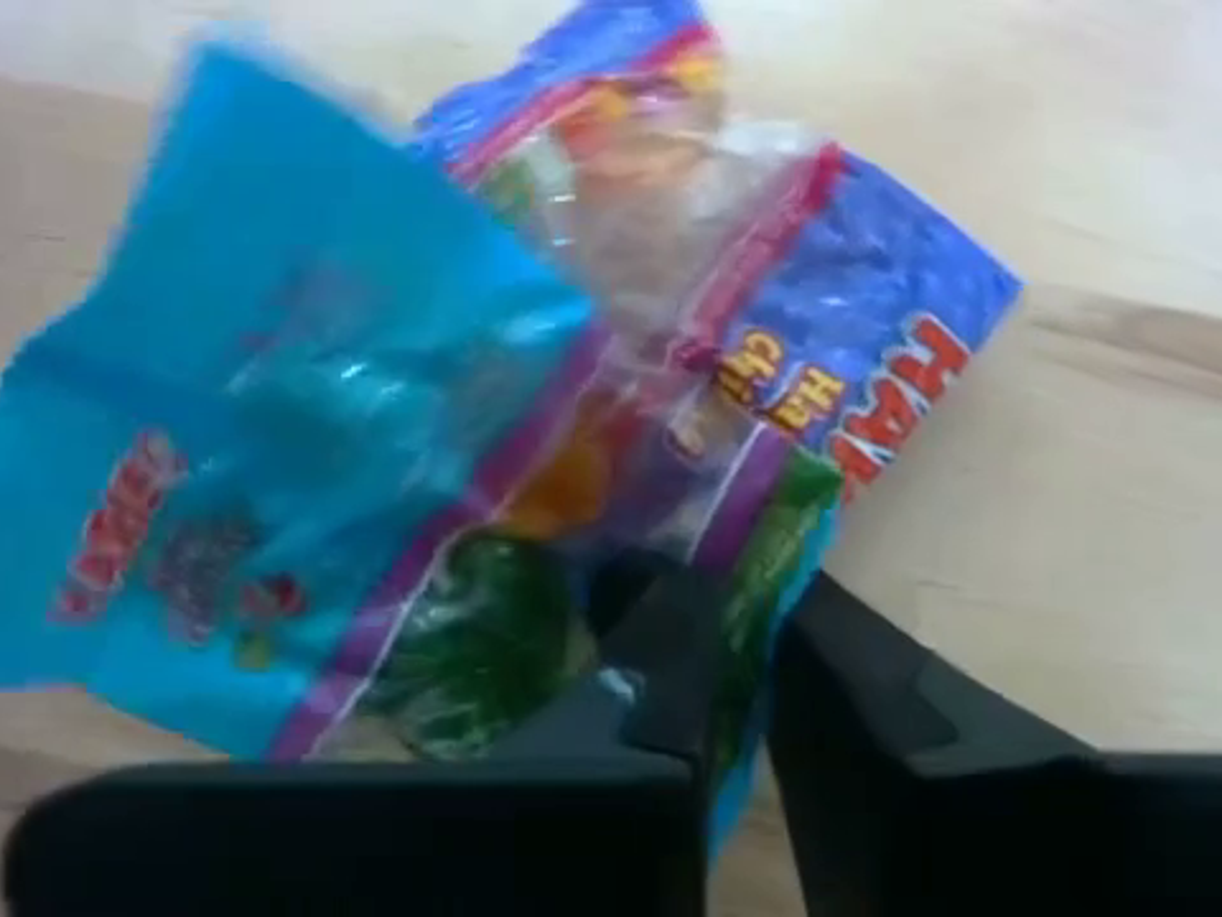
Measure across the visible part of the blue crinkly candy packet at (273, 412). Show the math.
Real size ~ 6.8 cm
Opposite edges: (102, 694), (425, 163)
Apparent size = sqrt((425 - 102)**2 + (694 - 163)**2) = 622 px
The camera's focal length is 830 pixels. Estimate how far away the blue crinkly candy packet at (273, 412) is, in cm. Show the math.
Distance = focal length * real size / apparent size = 830 * 6.8 / 622 = 9.1 cm
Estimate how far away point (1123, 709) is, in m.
0.111
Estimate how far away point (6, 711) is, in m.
0.109
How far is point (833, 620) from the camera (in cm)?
8.3
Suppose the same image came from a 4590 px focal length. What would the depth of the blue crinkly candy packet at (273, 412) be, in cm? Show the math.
Distance = focal length * real size / apparent size = 4590 * 6.8 / 622 = 50.2 cm
